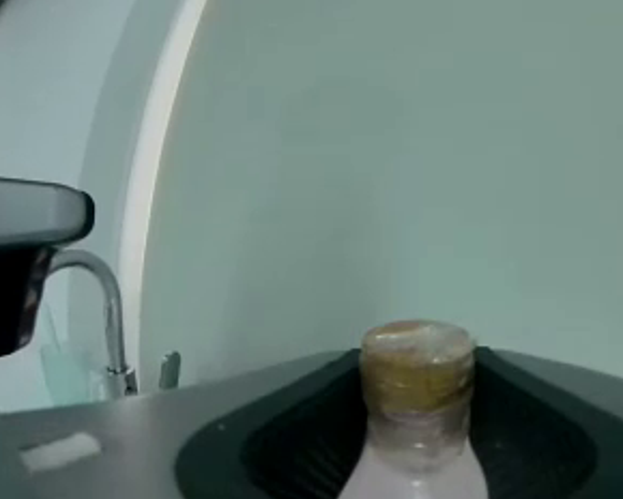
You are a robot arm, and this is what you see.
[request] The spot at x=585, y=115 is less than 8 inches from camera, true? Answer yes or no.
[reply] no
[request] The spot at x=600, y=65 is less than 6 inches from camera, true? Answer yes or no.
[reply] no
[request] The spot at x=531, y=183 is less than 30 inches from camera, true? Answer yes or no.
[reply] yes
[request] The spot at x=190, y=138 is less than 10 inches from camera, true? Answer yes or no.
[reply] no
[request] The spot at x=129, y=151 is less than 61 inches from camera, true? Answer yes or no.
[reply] yes
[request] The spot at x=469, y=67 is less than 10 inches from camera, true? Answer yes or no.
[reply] no
